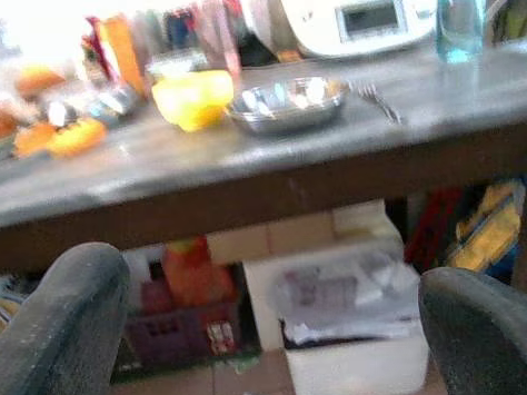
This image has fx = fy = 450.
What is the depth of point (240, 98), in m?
0.57
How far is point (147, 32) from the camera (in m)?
0.99
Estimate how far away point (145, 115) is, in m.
0.73
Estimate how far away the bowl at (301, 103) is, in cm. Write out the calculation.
Actual size ≈ 13.1 cm
Endpoints: (230, 117), (345, 95)
Size in the image = √((345 - 230)² + (117 - 95)²) = 117 px
Depth = focal length × actual size / size in the image = 450 × 13.1 / 117 = 50.4 cm
